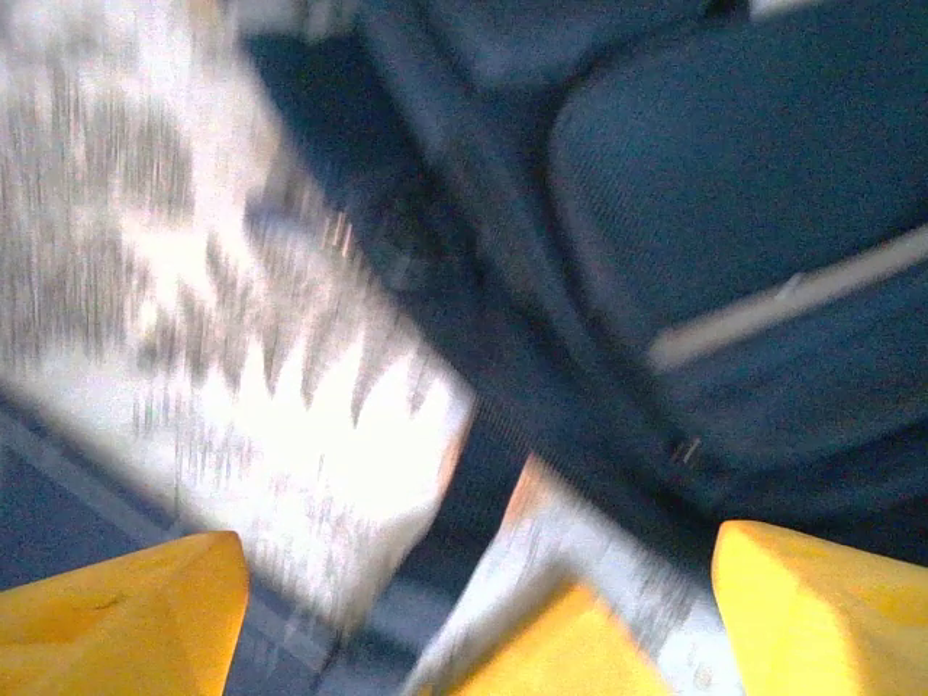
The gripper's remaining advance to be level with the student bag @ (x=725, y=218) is thirteen centimetres.
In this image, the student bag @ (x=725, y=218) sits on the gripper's right.
